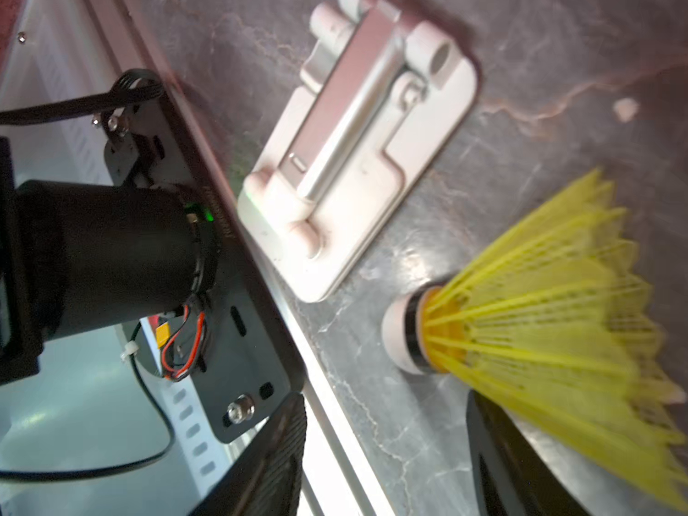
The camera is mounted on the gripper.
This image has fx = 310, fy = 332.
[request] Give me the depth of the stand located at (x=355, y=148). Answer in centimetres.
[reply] ~11.8cm.
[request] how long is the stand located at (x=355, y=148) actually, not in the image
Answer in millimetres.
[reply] ~109mm.
